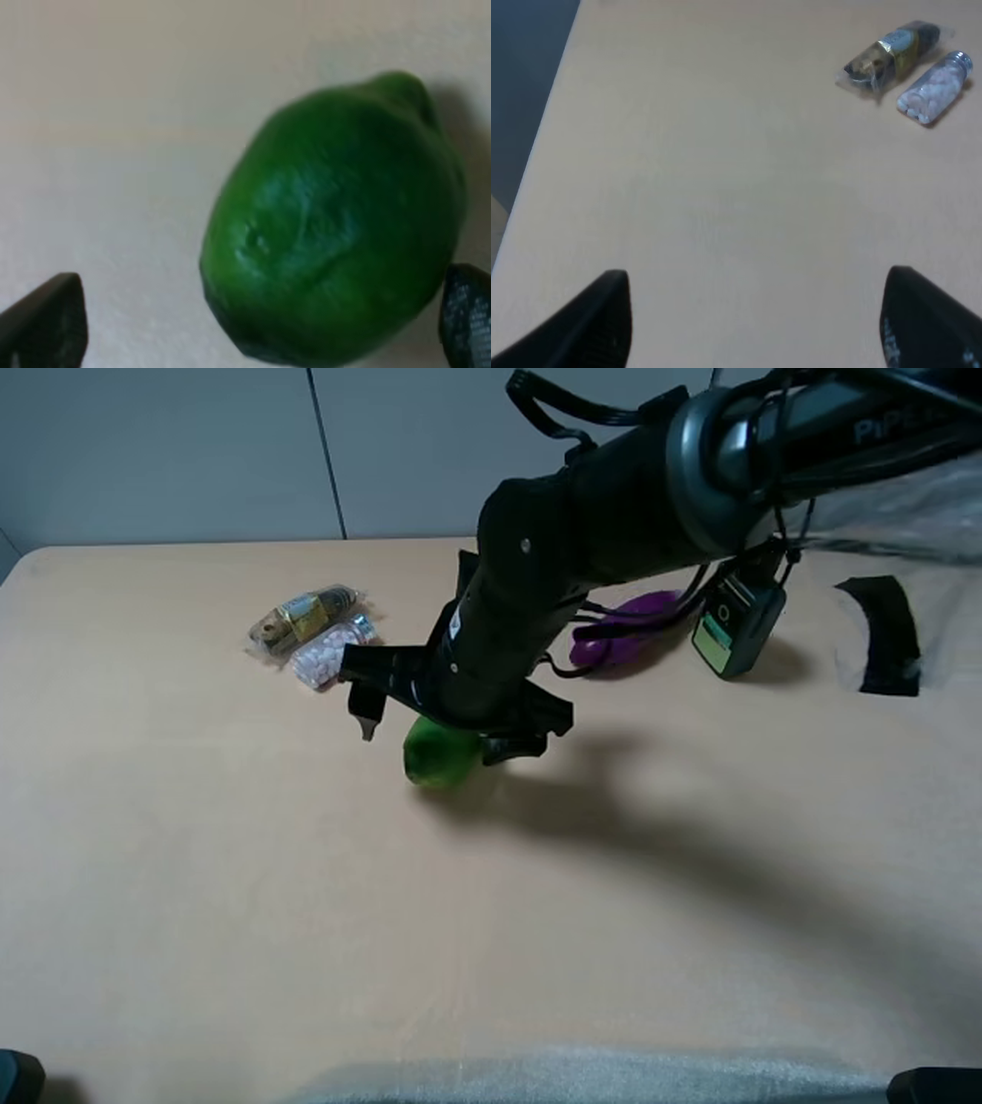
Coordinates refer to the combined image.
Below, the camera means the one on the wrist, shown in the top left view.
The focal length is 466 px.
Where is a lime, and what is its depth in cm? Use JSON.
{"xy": [338, 229], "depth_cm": 10.4}
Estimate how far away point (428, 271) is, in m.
0.109
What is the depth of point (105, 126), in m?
0.188
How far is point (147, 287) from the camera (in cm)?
20.0
